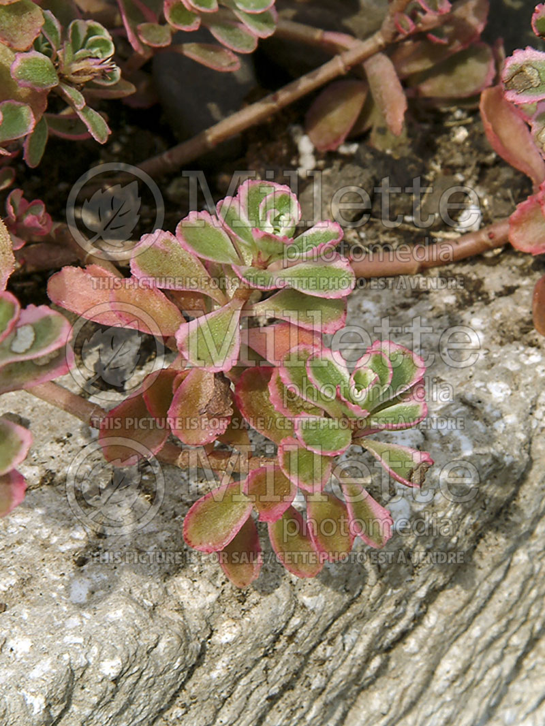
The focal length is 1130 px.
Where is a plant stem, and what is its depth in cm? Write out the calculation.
Location: (163, 455)
Edge pixels: (28, 389), (270, 464)
Span in pixels = sqrt((270 - 28)^2 + (464 - 389)^2) = 253 px
Actual span: about 4.2 cm
Depth = focal length * actual span / span in pixels = 1130 * 4.2 / 253 = 18.8 cm
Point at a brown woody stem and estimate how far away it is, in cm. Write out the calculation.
Location: (432, 253)
Edge pixels: (355, 272), (507, 233)
Span in pixels = sqrt((507 - 355)^2 + (272 - 233)^2) = 157 px
Actual span: about 3.1 cm
Depth = focal length * actual span / span in pixels = 1130 * 3.1 / 157 = 22.3 cm
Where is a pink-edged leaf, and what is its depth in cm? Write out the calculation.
Location: (304, 278)
Edge pixels: (239, 276), (354, 278)
Span in pixels = sqrt((354 - 239)^2 + (278 - 276)^2) = 115 px
Actual span: about 1.8 cm
Depth = focal length * actual span / span in pixels = 1130 * 1.8 / 115 = 17.7 cm
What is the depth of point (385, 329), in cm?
22.0
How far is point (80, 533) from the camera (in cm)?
18.6
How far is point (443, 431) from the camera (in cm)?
20.4
